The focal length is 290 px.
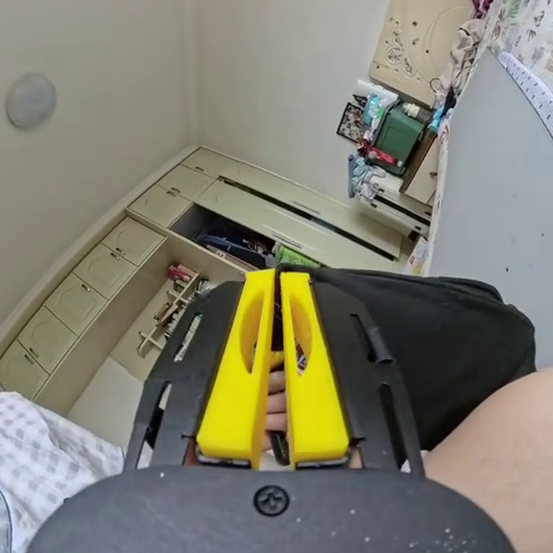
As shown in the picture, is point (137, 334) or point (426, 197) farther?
point (137, 334)

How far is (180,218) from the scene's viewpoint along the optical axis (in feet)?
8.267

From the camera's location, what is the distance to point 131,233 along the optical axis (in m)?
2.440

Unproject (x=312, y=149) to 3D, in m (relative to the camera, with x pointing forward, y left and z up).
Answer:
(2.533, -0.335, 1.180)

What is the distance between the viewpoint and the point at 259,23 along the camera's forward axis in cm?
181.2

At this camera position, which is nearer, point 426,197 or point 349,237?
point 426,197

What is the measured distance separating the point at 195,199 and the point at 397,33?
218.1cm

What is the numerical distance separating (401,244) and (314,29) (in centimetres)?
201.0

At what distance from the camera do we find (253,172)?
9.612ft

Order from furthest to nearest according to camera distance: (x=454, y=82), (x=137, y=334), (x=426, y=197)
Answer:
(x=137, y=334)
(x=426, y=197)
(x=454, y=82)

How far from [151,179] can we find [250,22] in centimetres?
176.1

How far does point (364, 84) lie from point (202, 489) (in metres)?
2.369

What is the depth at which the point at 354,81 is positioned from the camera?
1869 mm

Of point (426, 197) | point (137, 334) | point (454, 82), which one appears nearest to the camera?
point (454, 82)

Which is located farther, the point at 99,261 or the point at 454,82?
the point at 99,261

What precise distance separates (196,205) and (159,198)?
379mm

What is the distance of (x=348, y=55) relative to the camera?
1731 millimetres

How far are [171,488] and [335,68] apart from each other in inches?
97.89

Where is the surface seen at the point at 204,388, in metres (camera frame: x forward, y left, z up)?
(0.071, 0.019, -0.029)

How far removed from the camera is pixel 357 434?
60 millimetres

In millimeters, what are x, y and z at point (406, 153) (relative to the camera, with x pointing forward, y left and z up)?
(1780, -896, 850)

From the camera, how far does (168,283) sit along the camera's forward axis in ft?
9.166

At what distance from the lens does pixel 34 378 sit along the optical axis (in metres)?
1.649
